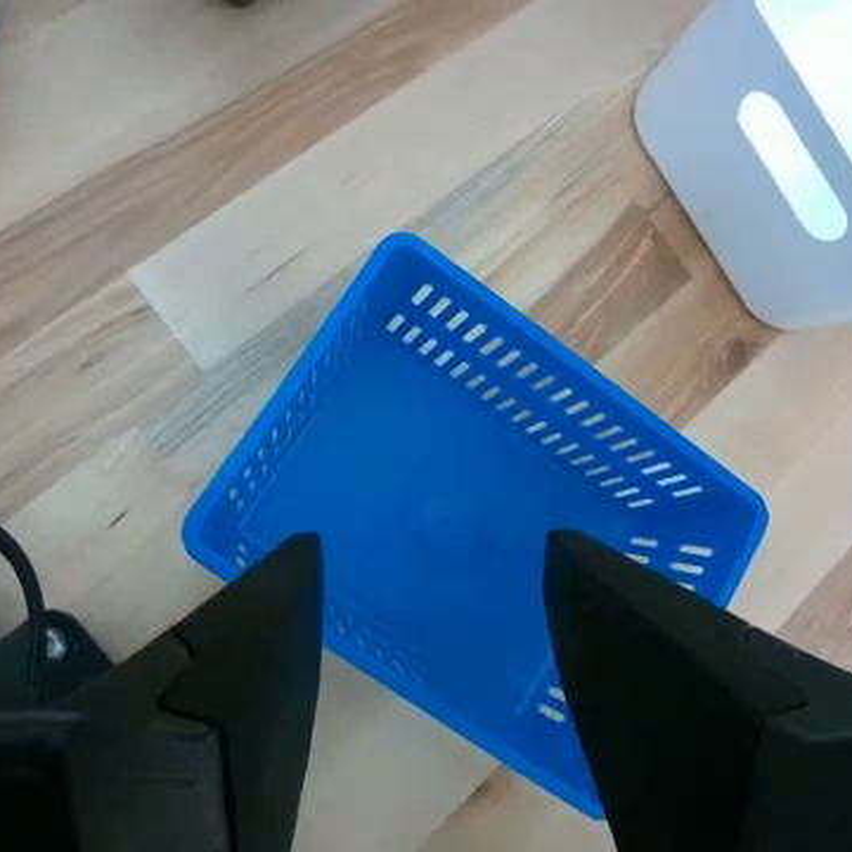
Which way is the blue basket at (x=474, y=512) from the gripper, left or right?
Right!
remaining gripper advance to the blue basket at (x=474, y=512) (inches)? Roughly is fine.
Close to 6 in.
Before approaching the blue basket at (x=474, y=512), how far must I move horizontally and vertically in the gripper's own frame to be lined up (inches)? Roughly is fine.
Go 1 in right and 3 in down.
